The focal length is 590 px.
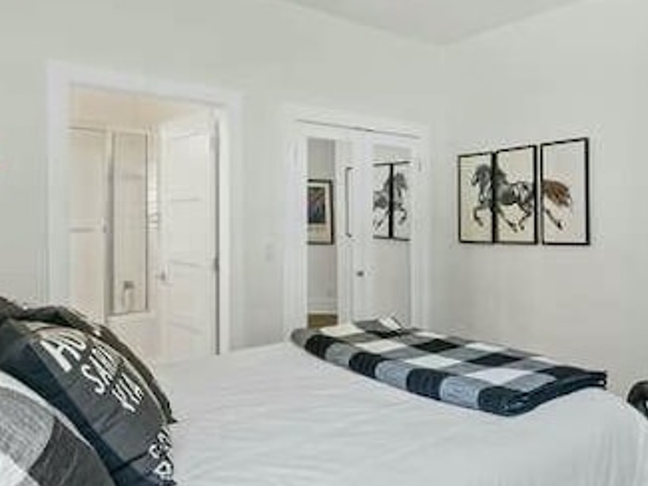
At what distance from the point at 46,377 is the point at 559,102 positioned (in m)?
3.56

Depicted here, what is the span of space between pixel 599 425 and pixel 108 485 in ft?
3.86

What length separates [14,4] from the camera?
3.07 m

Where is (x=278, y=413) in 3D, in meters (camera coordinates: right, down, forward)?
(-0.12, 0.48, 1.72)

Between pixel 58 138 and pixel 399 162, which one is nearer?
pixel 58 138

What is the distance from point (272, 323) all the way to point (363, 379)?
1932 millimetres

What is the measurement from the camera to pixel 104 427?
125 cm

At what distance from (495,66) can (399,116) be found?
31.9 inches

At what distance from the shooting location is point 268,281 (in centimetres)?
391

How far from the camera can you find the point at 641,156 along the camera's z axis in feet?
11.2

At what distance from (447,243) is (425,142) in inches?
33.0

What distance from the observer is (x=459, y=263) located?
15.1 ft

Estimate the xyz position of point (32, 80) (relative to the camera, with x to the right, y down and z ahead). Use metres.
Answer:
(-1.35, -0.78, 3.12)

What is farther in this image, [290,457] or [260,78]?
[260,78]

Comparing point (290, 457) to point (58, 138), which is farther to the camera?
point (58, 138)

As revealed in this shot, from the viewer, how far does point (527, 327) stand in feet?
13.2

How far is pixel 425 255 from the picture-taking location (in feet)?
15.3

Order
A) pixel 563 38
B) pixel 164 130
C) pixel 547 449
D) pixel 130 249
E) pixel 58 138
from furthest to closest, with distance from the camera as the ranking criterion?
1. pixel 130 249
2. pixel 164 130
3. pixel 563 38
4. pixel 58 138
5. pixel 547 449

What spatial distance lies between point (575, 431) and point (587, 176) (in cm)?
262

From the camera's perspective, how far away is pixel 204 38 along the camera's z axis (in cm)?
359

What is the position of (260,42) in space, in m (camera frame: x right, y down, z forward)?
(-0.37, -1.25, 3.79)

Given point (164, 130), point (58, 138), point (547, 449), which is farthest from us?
point (164, 130)

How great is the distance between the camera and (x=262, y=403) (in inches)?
72.3
